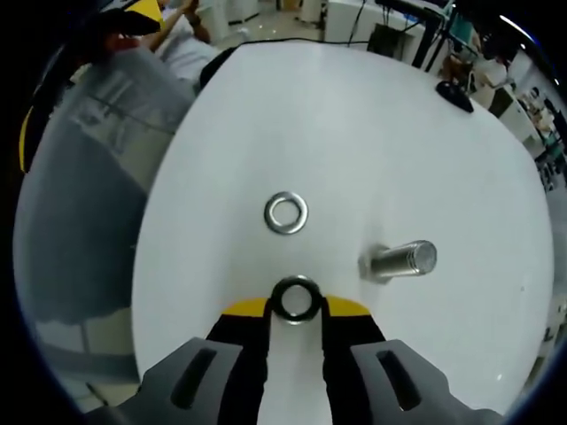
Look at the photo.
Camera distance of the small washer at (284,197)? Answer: Approx. 15.6 cm.
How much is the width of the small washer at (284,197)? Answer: Approx. 3.5 cm.
